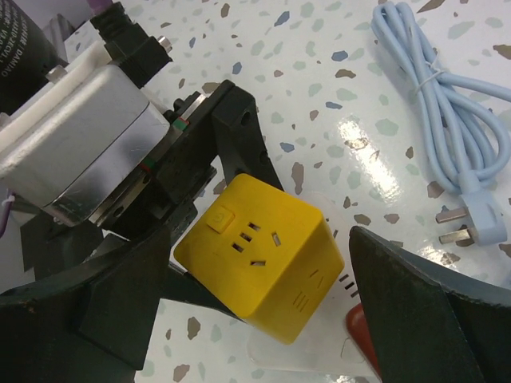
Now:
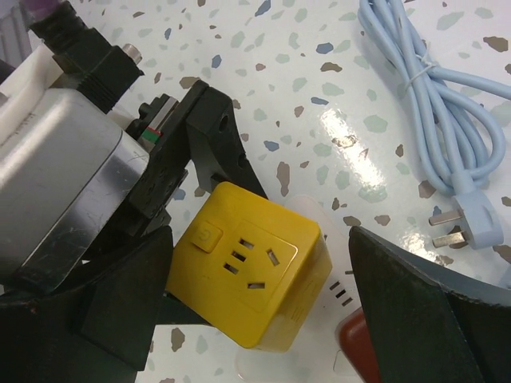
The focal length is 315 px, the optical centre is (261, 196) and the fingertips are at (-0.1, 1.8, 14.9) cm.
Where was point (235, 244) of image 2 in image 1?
[244, 226]
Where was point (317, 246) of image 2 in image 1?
[319, 232]
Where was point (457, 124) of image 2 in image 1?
[465, 128]
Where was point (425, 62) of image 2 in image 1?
[434, 68]
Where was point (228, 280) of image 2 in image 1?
[234, 258]
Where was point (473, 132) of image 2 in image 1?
[480, 134]
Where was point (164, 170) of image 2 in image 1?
[191, 157]
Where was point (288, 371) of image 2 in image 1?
[299, 360]
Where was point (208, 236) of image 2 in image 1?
[222, 218]
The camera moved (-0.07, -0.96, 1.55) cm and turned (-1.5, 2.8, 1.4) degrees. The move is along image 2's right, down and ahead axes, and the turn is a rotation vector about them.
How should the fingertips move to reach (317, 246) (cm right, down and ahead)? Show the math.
Match in image 1: (319, 232)
Lens distortion: small
With the camera's turn undone = (319, 232) rotated by (1.5, -2.8, -1.4) degrees = (304, 222)
Shift in y = 222 - 246 = -24 px
Pixels from centre = 222 - 196 = 26 px
Depth = (focal length * move down - pixels from centre * move ahead) / shift = (315 * (-0.96) - 26 * 1.55) / (-24) = (-302.4 - 40.3) / (-24) = -342.7 / (-24) = 14.3 cm
Right of the camera = (x - centre x) * depth / focal length = (317 - 261) * 14.3 / 315 = 2.5 cm
Down from the camera = (y - centre y) * depth / focal length = (246 - 196) * 14.3 / 315 = 2.3 cm
From the fingertips = (right, down, depth) - fingertips = (2.5, 2.3, 14.3) - (-0.1, 1.8, 14.9) = (2.6, 0.5, -0.6) cm
Would the fingertips close on that exact spot? maybe
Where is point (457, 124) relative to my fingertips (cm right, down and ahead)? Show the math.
Match in image 1: (465, 128)
Lens distortion: small
With the camera's turn undone = (465, 128) rotated by (1.5, -2.8, -1.4) degrees = (443, 117)
Shift in x = 443 - 457 = -14 px
Pixels from centre = 443 - 261 = 182 px
Depth = (focal length * move right - pixels from centre * move ahead) / shift = (315 * (-0.07) - 182 * 1.55) / (-14) = (-22.05 - 282.1) / (-14) = -304.15 / (-14) = 21.7 cm
Right of the camera = (x - centre x) * depth / focal length = (457 - 261) * 21.7 / 315 = 13.5 cm
Down from the camera = (y - centre y) * depth / focal length = (124 - 196) * 21.7 / 315 = -5.0 cm
From the fingertips = (right, down, depth) - fingertips = (13.5, -5.0, 21.7) - (-0.1, 1.8, 14.9) = (13.6, -6.8, 6.8) cm
Would the fingertips close on that exact spot? no
